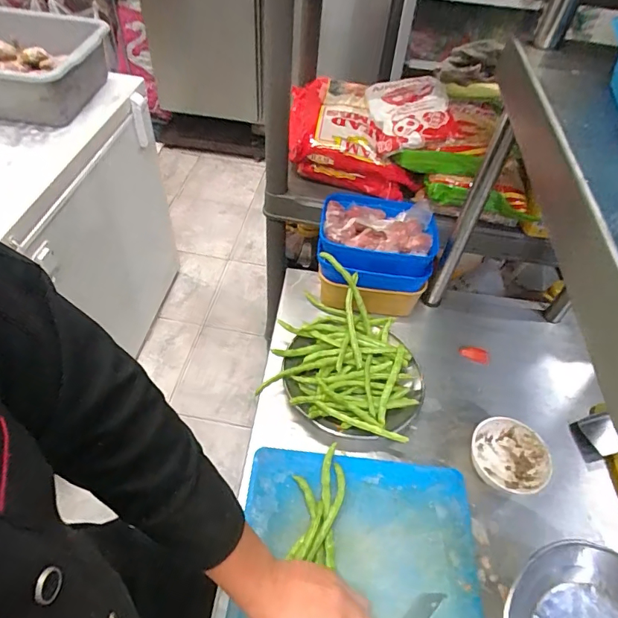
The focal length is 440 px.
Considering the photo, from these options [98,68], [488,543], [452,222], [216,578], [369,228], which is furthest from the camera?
[98,68]

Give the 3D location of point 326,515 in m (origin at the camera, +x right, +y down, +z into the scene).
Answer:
(0.022, 0.263, 0.567)

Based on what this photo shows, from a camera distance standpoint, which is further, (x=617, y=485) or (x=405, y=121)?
(x=405, y=121)

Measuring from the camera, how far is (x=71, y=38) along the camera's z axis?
1403 millimetres

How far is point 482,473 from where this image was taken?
0.63 metres

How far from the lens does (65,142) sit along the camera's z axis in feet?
3.81

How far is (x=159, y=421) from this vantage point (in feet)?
1.29

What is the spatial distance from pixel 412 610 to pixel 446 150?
2.207 ft

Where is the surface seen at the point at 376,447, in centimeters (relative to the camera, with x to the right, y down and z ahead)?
(10.0, 20.6, 66.2)

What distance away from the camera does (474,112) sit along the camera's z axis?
801 mm

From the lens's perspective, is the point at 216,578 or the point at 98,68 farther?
the point at 98,68

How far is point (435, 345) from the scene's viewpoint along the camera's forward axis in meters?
0.79

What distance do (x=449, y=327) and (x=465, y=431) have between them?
0.680 ft

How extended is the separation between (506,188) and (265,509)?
62.8 cm

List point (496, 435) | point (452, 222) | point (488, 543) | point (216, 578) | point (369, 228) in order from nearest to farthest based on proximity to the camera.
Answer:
point (216, 578)
point (488, 543)
point (496, 435)
point (369, 228)
point (452, 222)

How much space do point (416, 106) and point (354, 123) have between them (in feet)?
0.38

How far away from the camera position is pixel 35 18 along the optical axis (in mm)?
1421

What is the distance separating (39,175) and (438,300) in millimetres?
1034

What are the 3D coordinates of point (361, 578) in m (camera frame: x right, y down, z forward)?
(0.063, 0.324, 0.534)

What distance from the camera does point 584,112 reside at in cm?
42.0

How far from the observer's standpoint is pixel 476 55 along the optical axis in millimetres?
883

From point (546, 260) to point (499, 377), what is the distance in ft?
0.89
